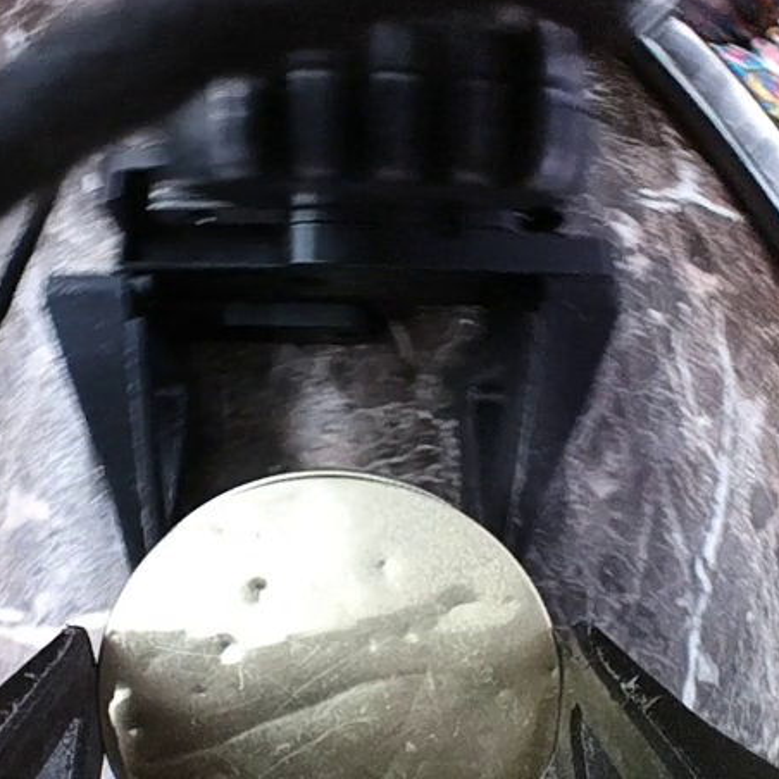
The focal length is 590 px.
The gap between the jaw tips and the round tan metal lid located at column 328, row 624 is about 0.9 centimeters.
